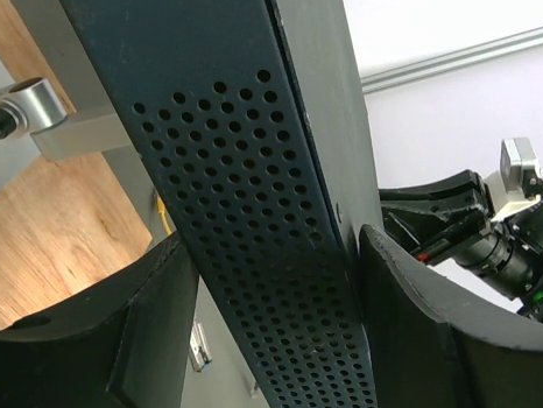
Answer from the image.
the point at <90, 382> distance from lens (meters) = 0.067
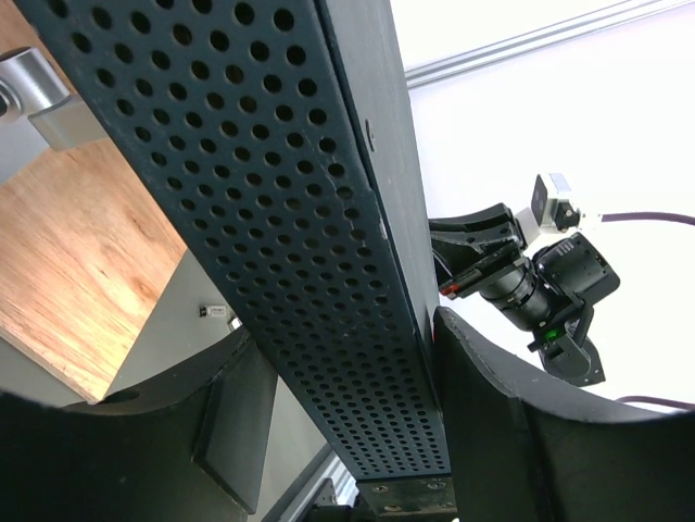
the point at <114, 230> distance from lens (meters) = 0.406
